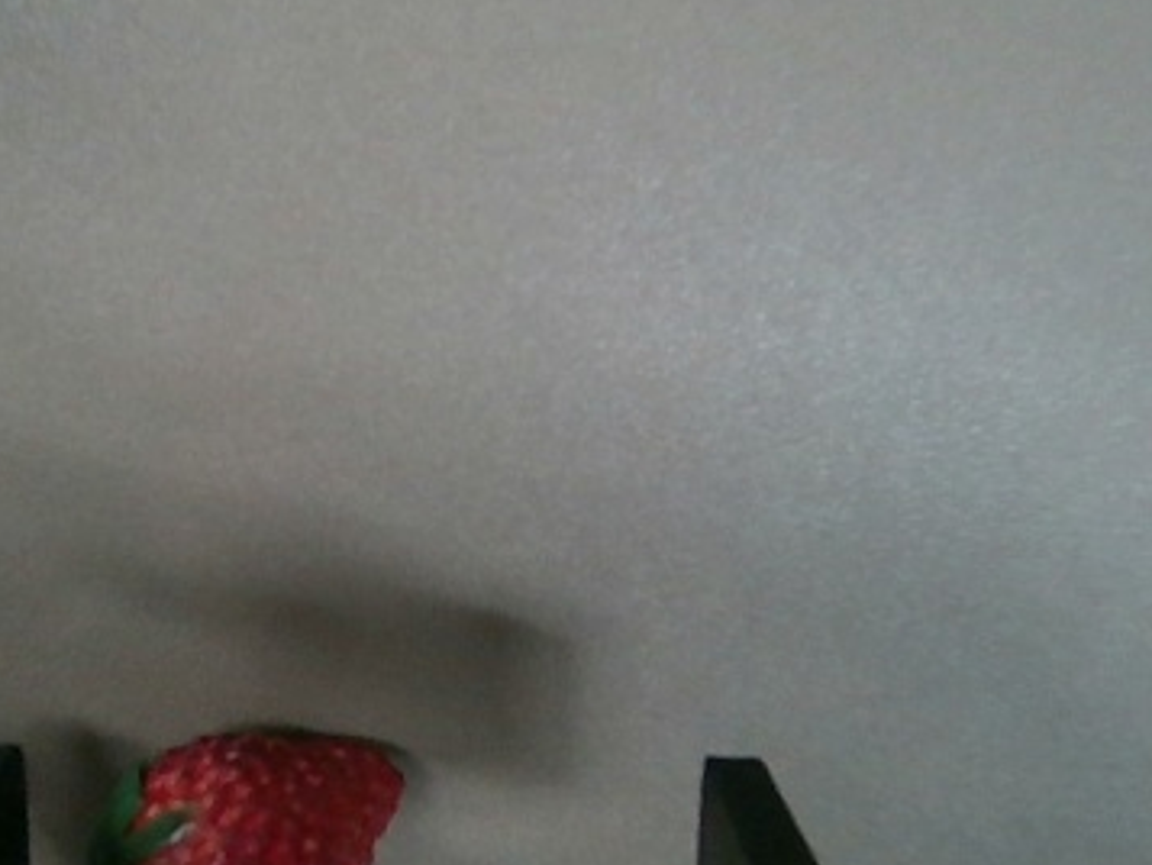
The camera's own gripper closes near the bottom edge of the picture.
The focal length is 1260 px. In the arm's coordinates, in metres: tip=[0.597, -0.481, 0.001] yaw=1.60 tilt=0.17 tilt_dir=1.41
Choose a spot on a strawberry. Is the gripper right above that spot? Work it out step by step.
Strawberry: at (233, 840)
Spot straight below the gripper: (364, 835)
Offset right in the picture ≈ -0.017 m
Offset up in the picture ≈ 0.008 m
Picture right, in the arm's axes = (cos(yaw), sin(yaw)) = (cos(1.60), sin(1.60)) = (-0.029, 1.000)
Picture up, in the arm's axes = (-sin(yaw), cos(yaw)) = (-1.000, -0.029)
Move = offset right * picture right + offset up * picture up = -0.017 * (-0.029, 1.000) + 0.008 * (-1.000, -0.029) = (-0.008, -0.017) m
Goal = tip + move = (0.597, -0.481) + (-0.008, -0.017) = (0.589, -0.498) m
Length of the move = sqrt((-0.008)^2 + (-0.017)^2) = 0.019 m
Lined up (within 0.02 m)? 0.019 < 0.02, so yes
